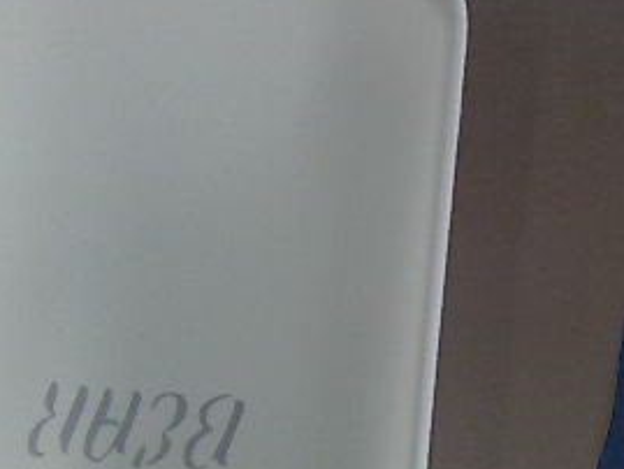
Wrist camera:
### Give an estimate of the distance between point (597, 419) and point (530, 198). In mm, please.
72

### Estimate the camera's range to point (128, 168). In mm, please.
344

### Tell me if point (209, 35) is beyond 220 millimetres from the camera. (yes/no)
yes

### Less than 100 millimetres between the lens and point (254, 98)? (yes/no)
no

